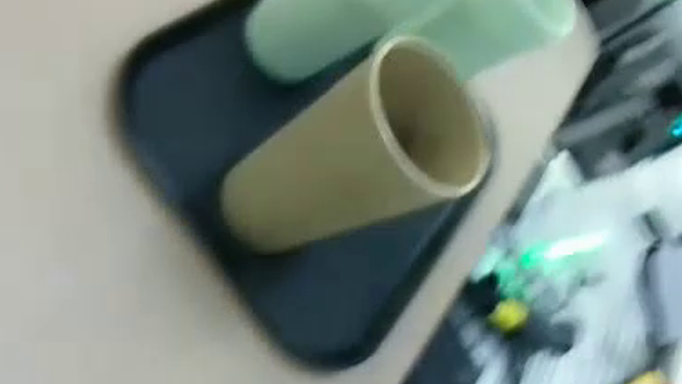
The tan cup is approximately 7.5 centimeters in width.
